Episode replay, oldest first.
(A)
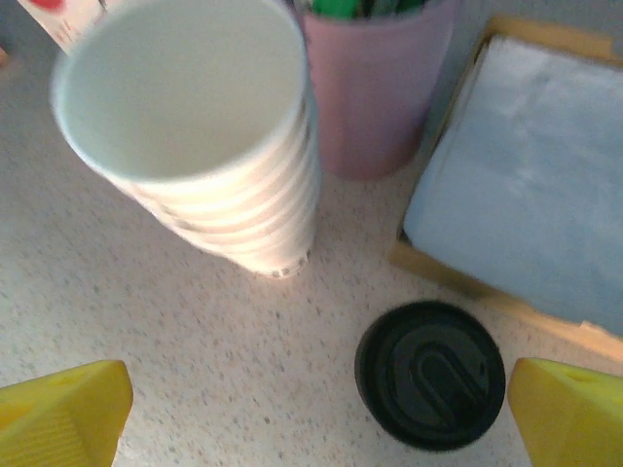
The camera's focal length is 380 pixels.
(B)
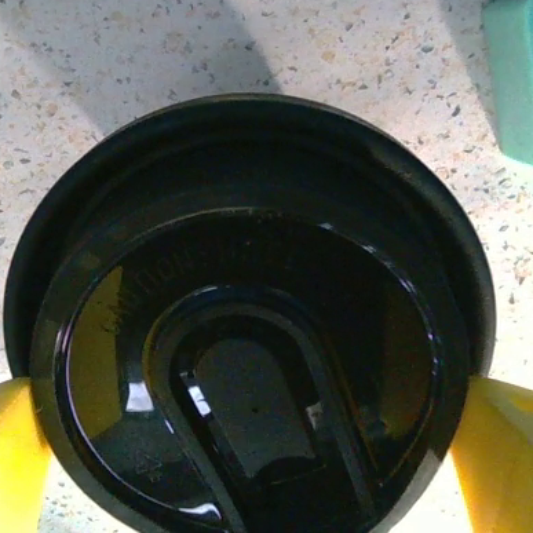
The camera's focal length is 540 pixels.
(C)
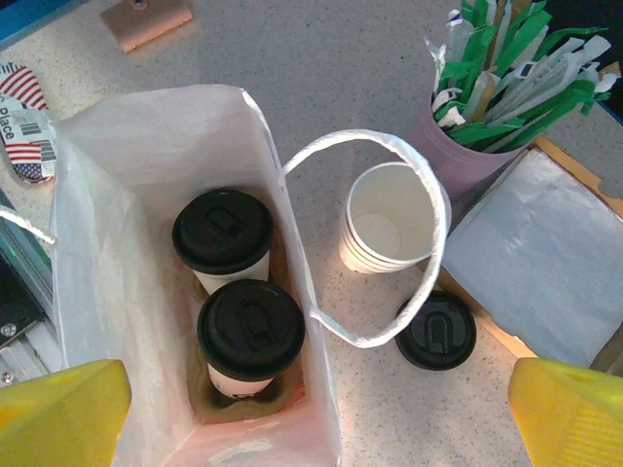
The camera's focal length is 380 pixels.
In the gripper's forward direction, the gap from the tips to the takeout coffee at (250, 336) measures 0.166 m.
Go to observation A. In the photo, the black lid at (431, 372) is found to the right of the gripper.
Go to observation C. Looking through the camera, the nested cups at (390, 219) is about 0.419 m away.
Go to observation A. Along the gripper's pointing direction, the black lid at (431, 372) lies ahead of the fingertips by 0.097 m.
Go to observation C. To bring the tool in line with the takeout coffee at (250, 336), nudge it left.
